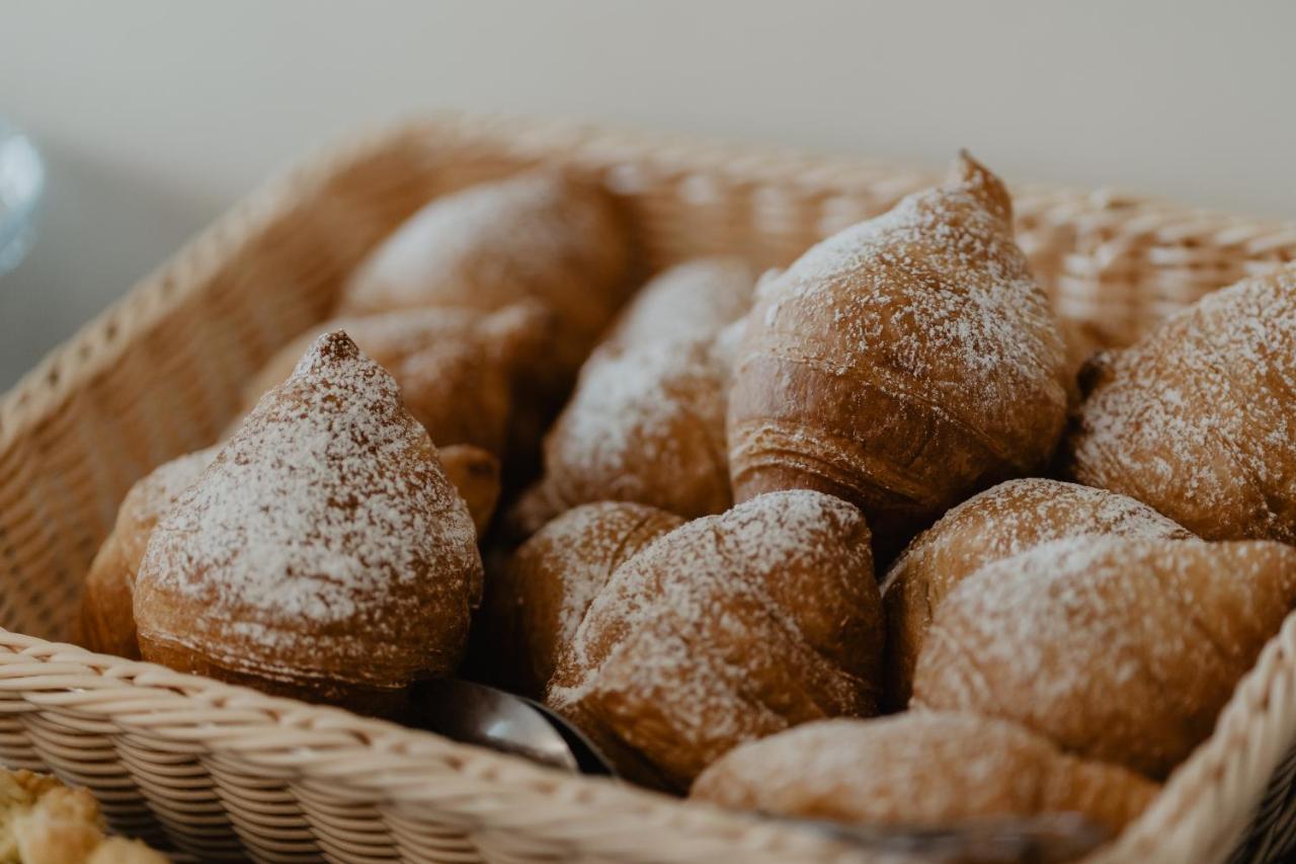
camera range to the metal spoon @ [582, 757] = 0.405 metres
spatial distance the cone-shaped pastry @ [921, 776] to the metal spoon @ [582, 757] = 0.085 metres
